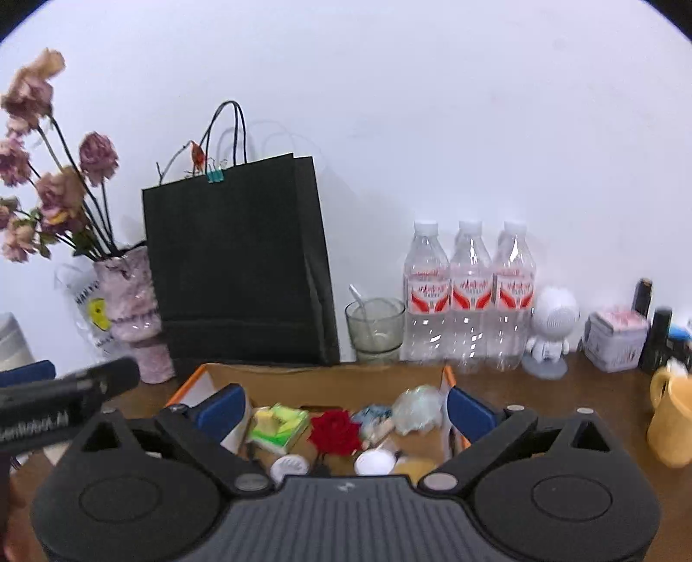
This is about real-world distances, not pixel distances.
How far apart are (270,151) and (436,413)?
40.7 cm

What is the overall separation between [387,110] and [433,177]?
0.113m

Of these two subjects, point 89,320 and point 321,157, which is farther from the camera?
point 89,320

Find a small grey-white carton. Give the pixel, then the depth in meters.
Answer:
(616,342), 0.375 meters

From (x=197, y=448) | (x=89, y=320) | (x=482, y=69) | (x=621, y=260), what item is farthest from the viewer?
(x=89, y=320)

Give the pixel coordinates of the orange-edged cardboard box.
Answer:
(328, 381)

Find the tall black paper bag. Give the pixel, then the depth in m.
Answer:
[238,268], 0.381 m

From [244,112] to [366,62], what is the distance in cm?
18.9

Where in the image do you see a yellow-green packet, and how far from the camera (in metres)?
[279,426], 0.360 metres

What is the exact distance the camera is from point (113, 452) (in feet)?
0.179

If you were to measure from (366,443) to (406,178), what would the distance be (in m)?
0.339

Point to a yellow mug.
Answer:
(672,419)

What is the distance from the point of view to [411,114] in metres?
0.368

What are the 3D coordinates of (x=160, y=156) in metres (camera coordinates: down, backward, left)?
(-0.259, -0.426, 0.314)

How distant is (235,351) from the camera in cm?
42.4

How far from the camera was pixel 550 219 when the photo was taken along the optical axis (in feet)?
1.294

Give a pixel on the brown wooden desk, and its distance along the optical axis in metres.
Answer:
(562,398), 0.370 metres

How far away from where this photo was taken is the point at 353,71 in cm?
35.0

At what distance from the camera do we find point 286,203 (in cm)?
33.5

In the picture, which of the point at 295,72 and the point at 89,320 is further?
the point at 89,320

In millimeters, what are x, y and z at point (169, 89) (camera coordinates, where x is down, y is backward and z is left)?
(-366, -375, 294)

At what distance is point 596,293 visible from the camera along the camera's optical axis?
0.425m

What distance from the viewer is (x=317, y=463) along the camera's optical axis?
324mm
